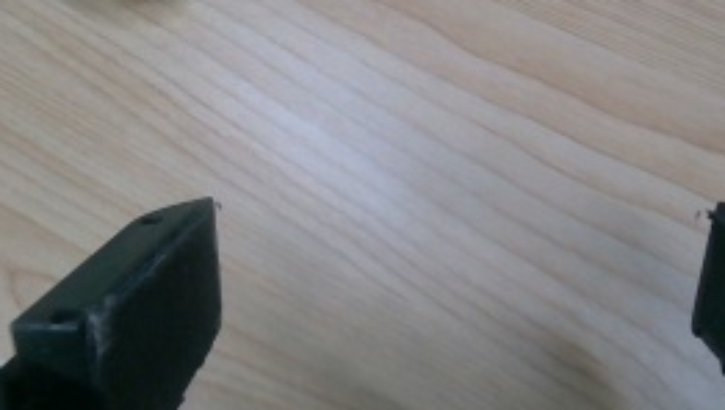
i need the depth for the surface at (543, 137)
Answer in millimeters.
Roughly 146 mm.

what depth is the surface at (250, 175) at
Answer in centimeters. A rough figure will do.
The camera is 15 cm from the surface at (250, 175).

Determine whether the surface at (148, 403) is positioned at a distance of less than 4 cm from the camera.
no

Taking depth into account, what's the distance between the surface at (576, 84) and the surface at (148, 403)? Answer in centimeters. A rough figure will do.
~13 cm

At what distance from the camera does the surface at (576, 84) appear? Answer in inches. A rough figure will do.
Maybe 6 in.

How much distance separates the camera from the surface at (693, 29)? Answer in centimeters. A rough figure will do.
The depth is 16 cm.

